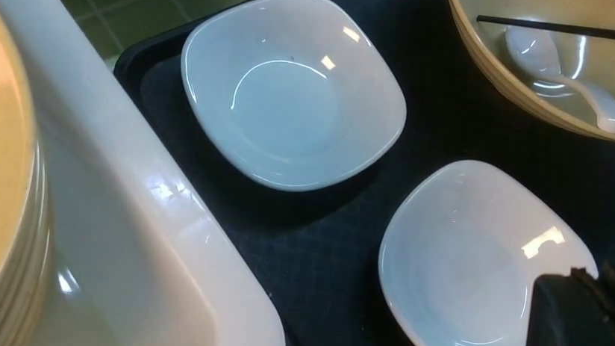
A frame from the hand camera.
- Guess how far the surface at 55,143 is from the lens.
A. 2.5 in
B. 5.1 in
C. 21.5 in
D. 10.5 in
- D.
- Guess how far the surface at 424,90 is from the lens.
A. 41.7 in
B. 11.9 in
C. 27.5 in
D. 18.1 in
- D.
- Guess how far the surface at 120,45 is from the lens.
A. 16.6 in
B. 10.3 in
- A.
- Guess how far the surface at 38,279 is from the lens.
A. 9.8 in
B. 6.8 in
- A.
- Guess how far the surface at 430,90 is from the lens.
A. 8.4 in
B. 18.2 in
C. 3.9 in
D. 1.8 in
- B.
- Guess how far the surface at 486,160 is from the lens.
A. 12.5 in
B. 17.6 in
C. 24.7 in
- B.
